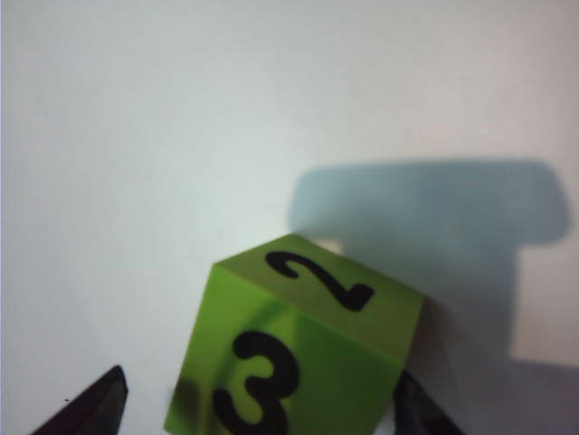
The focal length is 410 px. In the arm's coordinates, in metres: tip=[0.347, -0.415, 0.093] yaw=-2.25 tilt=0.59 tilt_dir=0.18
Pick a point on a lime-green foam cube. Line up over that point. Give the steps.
Lime-green foam cube: pixel (295, 349)
Spot straight below the gripper: (257, 382)
Error right in the picture ≈ 0.010 m
Error up in the picture ≈ 0.010 m
Picture right, in the arm's axes = (cos(yaw), sin(yaw)) = (cos(-2.25), sin(-2.25)) = (-0.628, -0.778)
Picture up, in the arm's axes = (-sin(yaw), cos(yaw)) = (0.778, -0.628)
Move = error right × picture right + error up × picture up = 0.010 × (-0.628, -0.778) + 0.010 × (0.778, -0.628) = (0.002, -0.014) m
Target = tip + move = (0.347, -0.415) + (0.002, -0.014) = (0.349, -0.429) m
Distance to move = √(0.002² + (-0.014)²) = 0.014 m
Lined up to begin with (within 0.02 m)? 0.014 < 0.02, so yes
